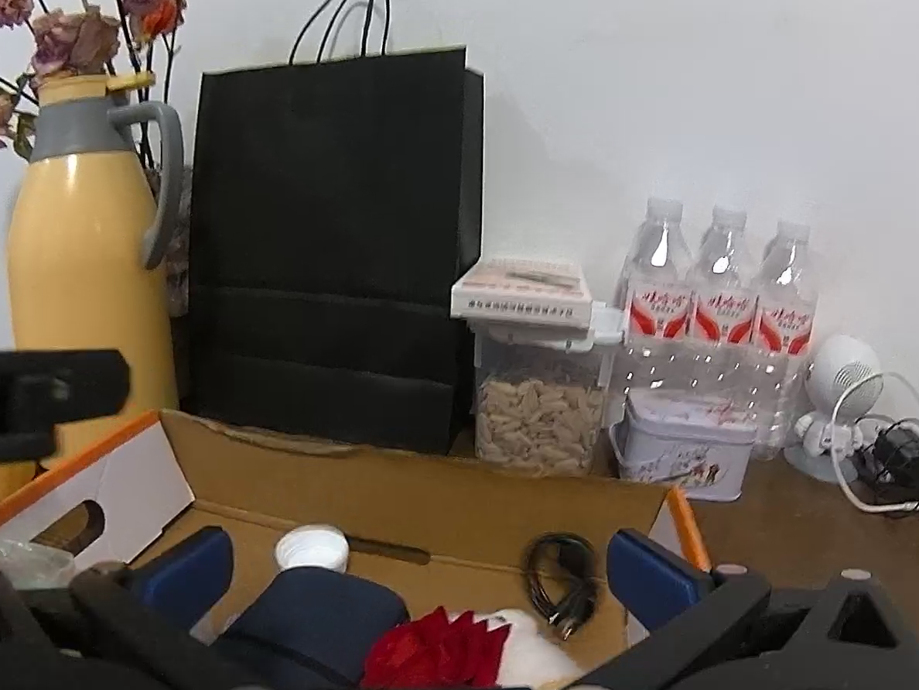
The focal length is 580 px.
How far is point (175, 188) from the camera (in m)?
0.369
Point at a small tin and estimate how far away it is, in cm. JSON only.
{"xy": [684, 450], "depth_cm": 40.8}
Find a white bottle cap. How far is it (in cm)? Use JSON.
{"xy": [313, 548], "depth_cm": 31.3}
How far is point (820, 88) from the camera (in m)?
0.393
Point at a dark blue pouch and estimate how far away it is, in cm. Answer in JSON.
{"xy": [313, 620], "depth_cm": 23.4}
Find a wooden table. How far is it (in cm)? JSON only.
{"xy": [808, 535], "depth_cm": 36.2}
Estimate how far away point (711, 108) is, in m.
0.434
